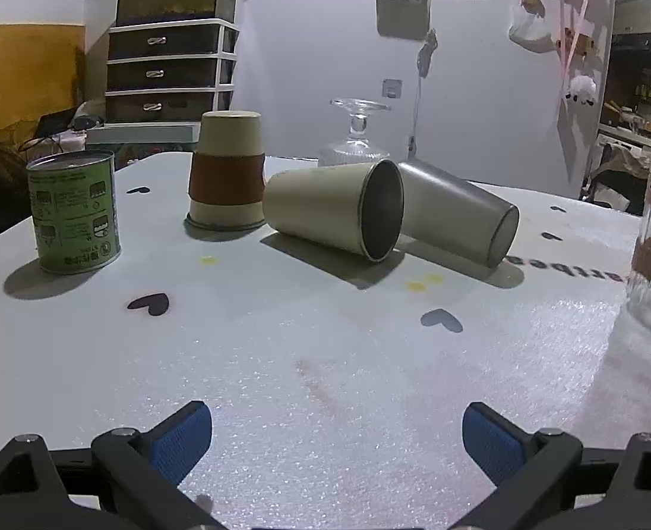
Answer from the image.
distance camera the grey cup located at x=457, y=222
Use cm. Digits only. 35.8
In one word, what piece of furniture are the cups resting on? Table
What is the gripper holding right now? Nothing, it's empty
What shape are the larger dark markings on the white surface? They are shaped like hearts.
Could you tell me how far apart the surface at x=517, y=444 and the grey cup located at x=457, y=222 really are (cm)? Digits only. 27.6
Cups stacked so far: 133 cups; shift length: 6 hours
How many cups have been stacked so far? 133 cups
